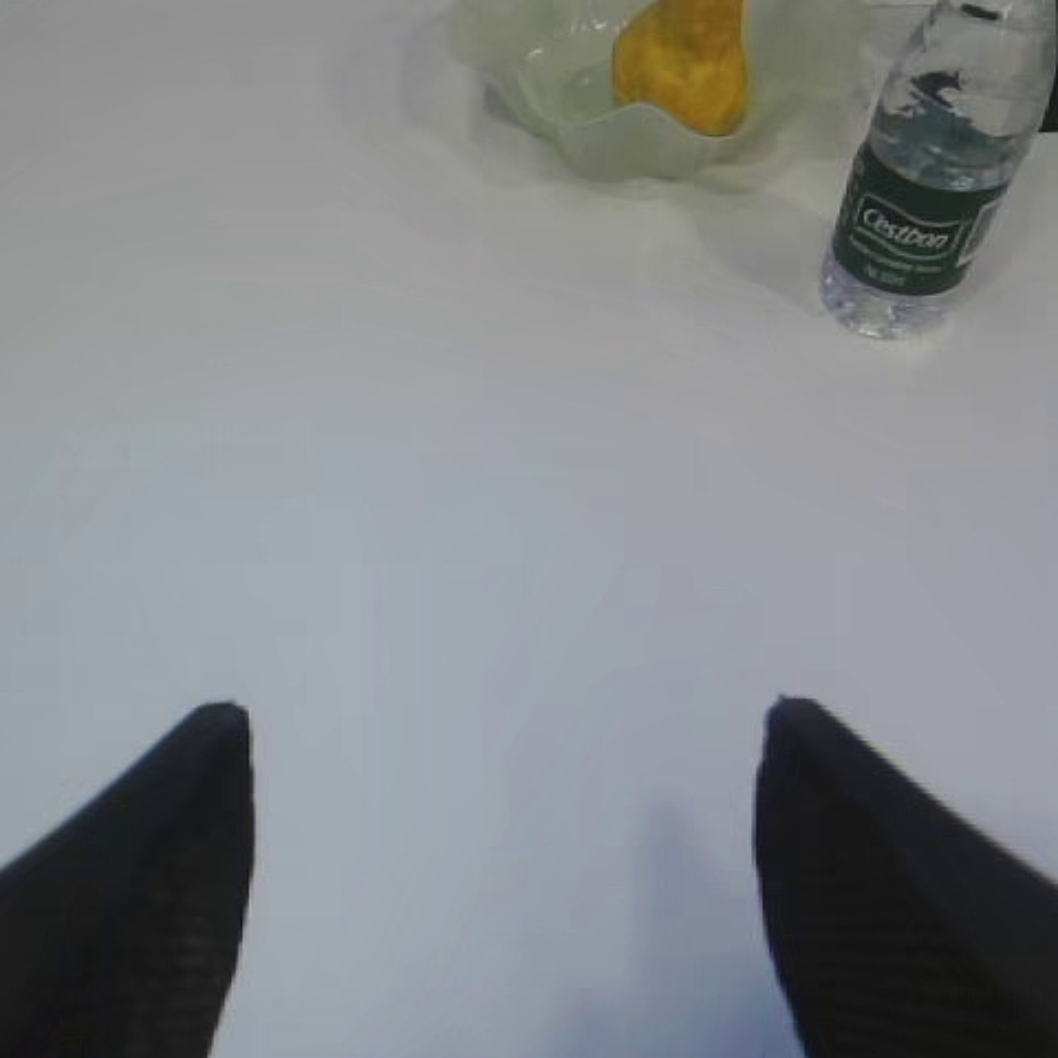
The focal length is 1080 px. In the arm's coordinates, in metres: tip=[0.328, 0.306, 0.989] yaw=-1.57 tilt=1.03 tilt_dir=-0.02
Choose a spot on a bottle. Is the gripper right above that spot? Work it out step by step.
Bottle: pixel (931, 175)
Spot straight below the gripper: below the picture
Error right in the picture ≈ 0.173 m
Error up in the picture ≈ 0.310 m
Picture right, in the arm's axes = (cos(yaw), sin(yaw)) = (cos(-1.57), sin(-1.57)) = (0.001, -1.000)
Picture up, in the arm's axes = (-sin(yaw), cos(yaw)) = (1.000, 0.001)
Move = error right × picture right + error up × picture up = 0.173 × (0.001, -1.000) + 0.310 × (1.000, 0.001) = (0.310, -0.173) m
Goal = tip + move = (0.328, 0.306) + (0.310, -0.173) = (0.638, 0.133) m
Length of the move = √(0.310² + (-0.173)²) = 0.355 m
Lined up (within 0.02 m)? 0.355 ≥ 0.02, so no
